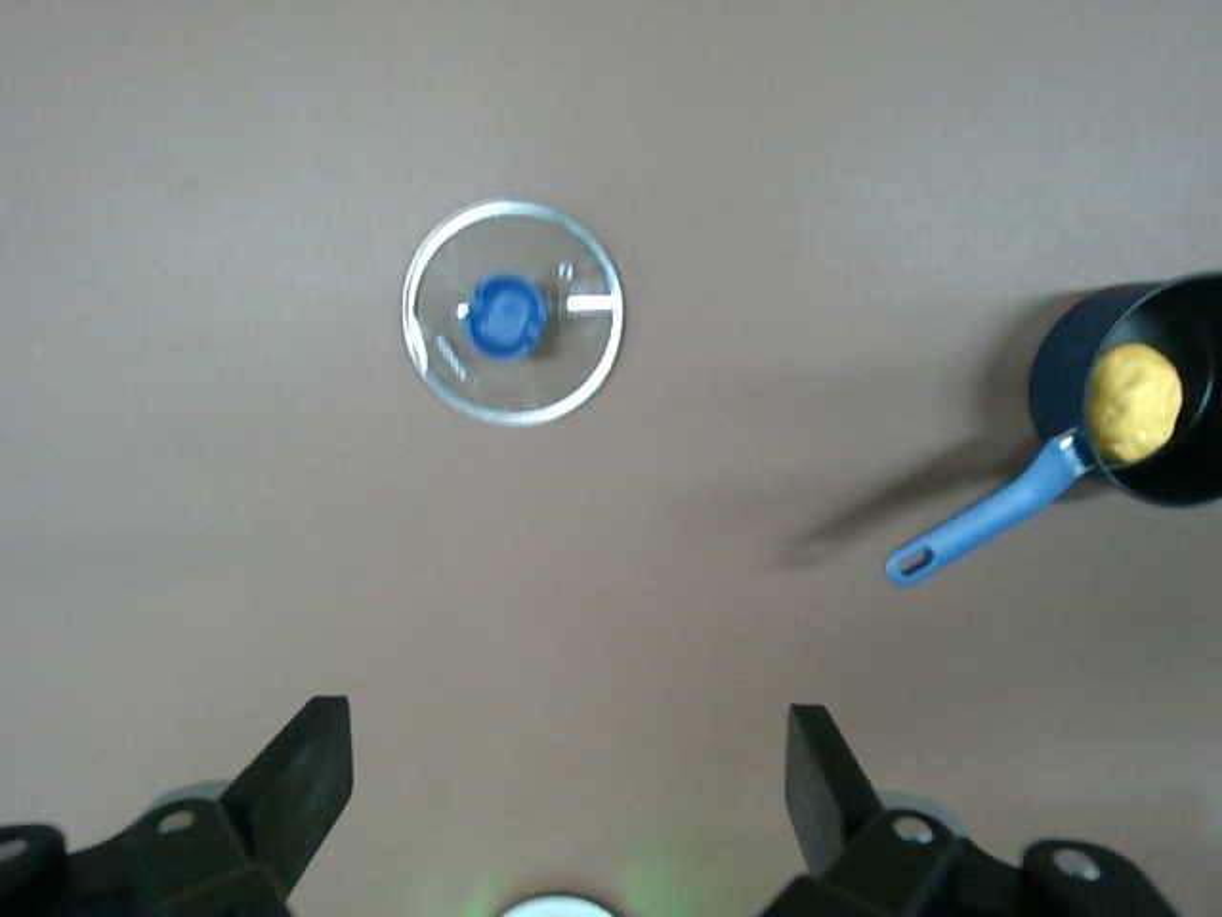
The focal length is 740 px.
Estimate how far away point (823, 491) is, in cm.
62.2
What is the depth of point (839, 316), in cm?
59.3
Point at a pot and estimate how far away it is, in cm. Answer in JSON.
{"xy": [1062, 375], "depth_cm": 55.9}
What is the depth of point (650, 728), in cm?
66.5
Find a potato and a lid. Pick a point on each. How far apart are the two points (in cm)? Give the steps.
Potato: at (1133, 404), depth ≈ 55.5 cm
Lid: at (556, 363), depth ≈ 59.6 cm
Gap in the image plane ≈ 44.1 cm
Depth gap = 59.6 - 55.5 = 4.1 cm
Total distance = sqrt(gap in the image plane^2 + depth gap^2) = sqrt(44.1^2 + 4.1^2) = 44.3 cm
